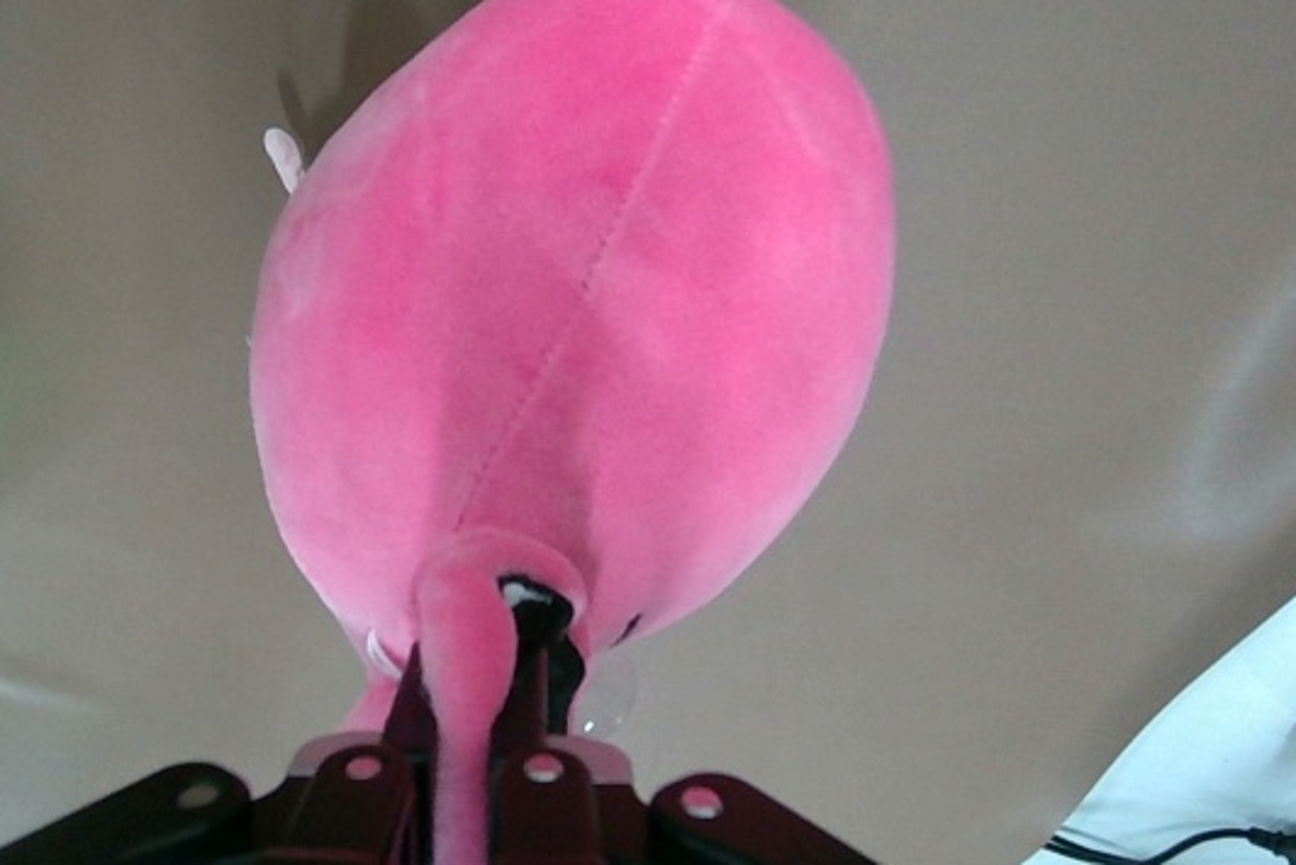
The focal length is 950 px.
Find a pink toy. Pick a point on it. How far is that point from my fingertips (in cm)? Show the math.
Where the fingertips would meet: at (476, 740), depth ≈ 16.4 cm
Pink toy: at (573, 298), depth ≈ 16.2 cm
Ahead = object depth − fingertip depth = 16.2 − 16.4 = -0.2 cm
Right of the fingertips ≈ 1.7 cm
Down from the fingertips ≈ -7.7 cm
Total distance = √(ahead² + right² + down²) = √((-0.2)² + 1.7² + (-7.7)²) = 7.9 cm
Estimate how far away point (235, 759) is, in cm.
88.5
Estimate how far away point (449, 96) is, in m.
0.185
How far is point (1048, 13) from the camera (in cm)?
41.1
